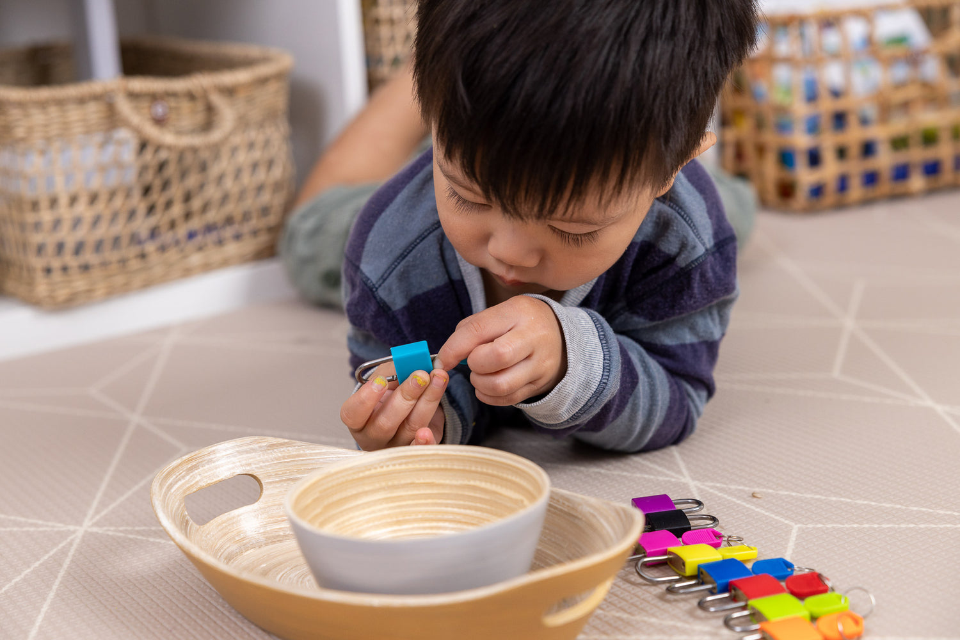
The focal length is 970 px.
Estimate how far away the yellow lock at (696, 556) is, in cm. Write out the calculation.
Edges: (668, 563), (722, 557)
Actual size ≈ 3.2 cm
Size in the image = sqrt((722 - 668)^2 + (563 - 557)^2) = 54 px
Depth = focal length * actual size / size in the image = 970 * 3.2 / 54 = 57.5 cm
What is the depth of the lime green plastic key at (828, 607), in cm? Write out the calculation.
Edges: (806, 609), (847, 597)
Actual size ≈ 2.3 cm
Size in the image = sqrt((847 - 806)^2 + (609 - 597)^2) = 43 px
Depth = focal length * actual size / size in the image = 970 * 2.3 / 43 = 51.9 cm
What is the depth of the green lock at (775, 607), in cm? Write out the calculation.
Edges: (748, 608), (804, 605)
Actual size ≈ 3.0 cm
Size in the image = sqrt((804 - 748)^2 + (608 - 605)^2) = 56 px
Depth = focal length * actual size / size in the image = 970 * 3.0 / 56 = 52.0 cm
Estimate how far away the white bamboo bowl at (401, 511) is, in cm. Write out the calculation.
Edges: (285, 509), (546, 509)
Actual size ≈ 14.1 cm
Size in the image = 546 - 285 = 261 px
Depth = focal length * actual size / size in the image = 970 * 14.1 / 261 = 52.4 cm
